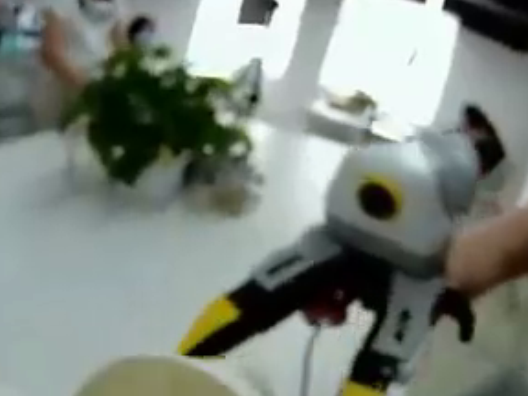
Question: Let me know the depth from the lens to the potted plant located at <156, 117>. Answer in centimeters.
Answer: The camera is 68.3cm from the potted plant located at <156, 117>.

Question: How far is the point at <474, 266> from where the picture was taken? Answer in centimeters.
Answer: It's roughly 25.3cm from the lens.

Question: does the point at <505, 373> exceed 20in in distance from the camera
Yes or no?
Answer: no

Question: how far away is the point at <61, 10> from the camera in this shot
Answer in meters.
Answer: 1.183m or so.

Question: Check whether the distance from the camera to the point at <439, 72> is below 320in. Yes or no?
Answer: yes

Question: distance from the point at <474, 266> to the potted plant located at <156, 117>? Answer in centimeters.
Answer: That's roughly 58.4cm.

